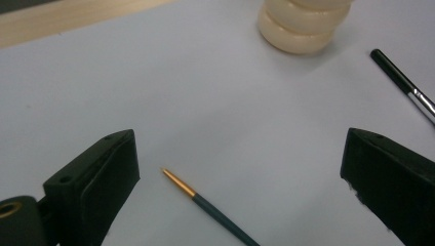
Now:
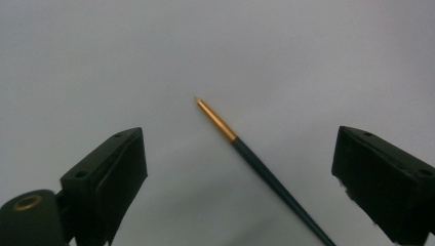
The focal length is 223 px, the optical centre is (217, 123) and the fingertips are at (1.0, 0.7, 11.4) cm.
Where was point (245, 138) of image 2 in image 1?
[203, 193]
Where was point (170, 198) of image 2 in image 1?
out of view
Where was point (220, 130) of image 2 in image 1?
[181, 190]
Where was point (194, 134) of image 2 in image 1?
[161, 197]
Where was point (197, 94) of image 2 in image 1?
[163, 166]
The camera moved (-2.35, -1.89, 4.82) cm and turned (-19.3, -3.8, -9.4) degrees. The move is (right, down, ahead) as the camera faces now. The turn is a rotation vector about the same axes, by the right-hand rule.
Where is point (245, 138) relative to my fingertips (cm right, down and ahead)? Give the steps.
In image 1: (203, 193)
Lens distortion: small
With the camera's turn undone = (203, 193) rotated by (19.3, 3.8, 9.4) degrees = (213, 114)
Disparity in x = 213 - 245 = -32 px
Pixels from centre = 213 - 217 = -4 px
Depth = (focal length × move right - pixels from centre × move ahead) / disparity = (223 × (-2.35) - (-4) × 4.82) / (-32) = (-524.05 - (-19.28)) / (-32) = -504.77 / (-32) = 15.8 cm
Right of the camera = (x - centre x) × depth / focal length = (245 - 217) × 15.8 / 223 = 2.0 cm
Down from the camera = (y - centre y) × depth / focal length = (138 - 123) × 15.8 / 223 = 1.1 cm
From the fingertips = (right, down, depth) - fingertips = (2.0, 1.1, 15.8) - (1.0, 0.7, 11.4) = (1.0, 0.4, 4.4) cm
Would closing now pinch that exact spot? no
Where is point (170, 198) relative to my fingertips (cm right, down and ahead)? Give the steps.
In image 1: out of view, so can't triangulate
Estimated depth ≈ 15.4 cm
Right of the camera = (x - centre x) × depth / focal length = (170 - 217) × 15.4 / 223 = -3.2 cm
Down from the camera = (y - centre y) × depth / focal length = (198 - 123) × 15.4 / 223 = 5.2 cm
From the fingertips = (right, down, depth) - fingertips = (-3.2, 5.2, 15.4) - (1.0, 0.7, 11.4) = (-4.2, 4.5, 4.0) cm
Would closing now pinch that exact spot? no
